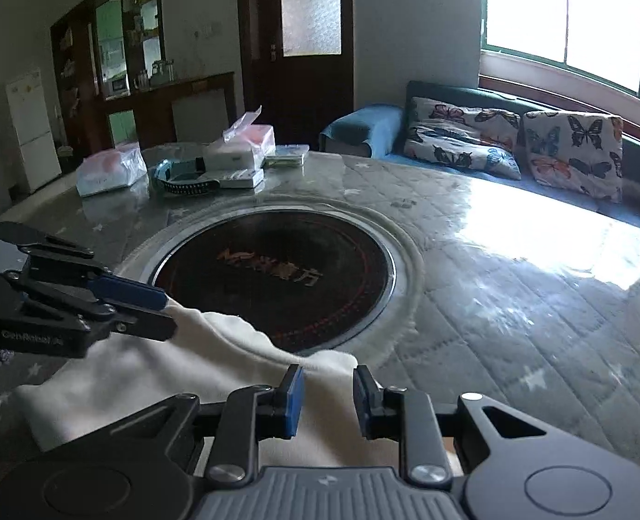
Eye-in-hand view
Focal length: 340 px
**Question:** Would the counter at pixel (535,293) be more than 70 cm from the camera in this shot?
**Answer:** no

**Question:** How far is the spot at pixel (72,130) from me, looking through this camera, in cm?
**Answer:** 331.3

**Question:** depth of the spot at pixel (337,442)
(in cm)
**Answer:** 13.8

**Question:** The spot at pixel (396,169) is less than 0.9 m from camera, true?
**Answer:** yes

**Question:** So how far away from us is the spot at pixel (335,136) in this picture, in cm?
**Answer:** 135.6

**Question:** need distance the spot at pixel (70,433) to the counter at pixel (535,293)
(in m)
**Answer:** 0.372

